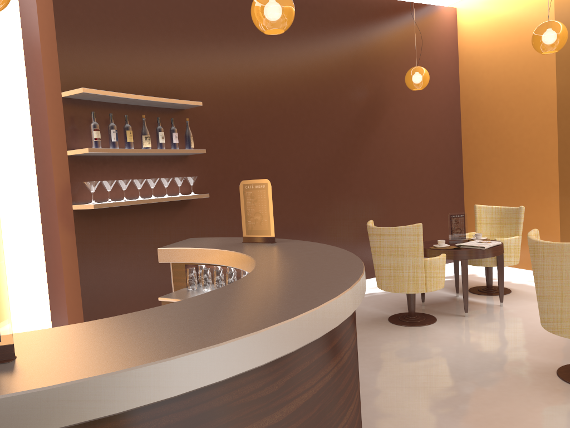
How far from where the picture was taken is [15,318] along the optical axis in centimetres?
420

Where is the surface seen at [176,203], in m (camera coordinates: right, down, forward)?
(-1.04, -0.10, 4.74)

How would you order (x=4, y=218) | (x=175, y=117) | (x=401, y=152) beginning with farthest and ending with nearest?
(x=401, y=152) > (x=175, y=117) > (x=4, y=218)

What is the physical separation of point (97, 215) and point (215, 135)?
158 cm

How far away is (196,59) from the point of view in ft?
16.2

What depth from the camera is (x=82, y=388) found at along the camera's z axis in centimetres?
109

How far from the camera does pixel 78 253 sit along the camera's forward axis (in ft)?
12.8

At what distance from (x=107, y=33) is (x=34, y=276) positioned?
2.21 meters

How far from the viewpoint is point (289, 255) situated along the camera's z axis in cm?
263

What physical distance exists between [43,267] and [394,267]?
3237 mm

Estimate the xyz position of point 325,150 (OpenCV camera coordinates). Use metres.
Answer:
(0.50, -0.79, 6.13)

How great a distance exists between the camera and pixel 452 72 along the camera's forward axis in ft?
23.5

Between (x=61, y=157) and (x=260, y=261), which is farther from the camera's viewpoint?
(x=61, y=157)

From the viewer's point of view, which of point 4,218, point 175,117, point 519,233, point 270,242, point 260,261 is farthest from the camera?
point 519,233

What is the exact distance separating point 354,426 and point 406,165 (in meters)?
5.30

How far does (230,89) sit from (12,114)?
6.83 feet

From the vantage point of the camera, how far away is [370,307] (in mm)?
5558

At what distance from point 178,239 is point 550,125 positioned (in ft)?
15.2

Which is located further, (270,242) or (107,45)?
(107,45)

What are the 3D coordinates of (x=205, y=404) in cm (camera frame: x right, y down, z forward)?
(-21, 50, 130)

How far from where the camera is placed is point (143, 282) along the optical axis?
4425 millimetres

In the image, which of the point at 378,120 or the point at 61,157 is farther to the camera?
the point at 378,120

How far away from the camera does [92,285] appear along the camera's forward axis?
3993 millimetres
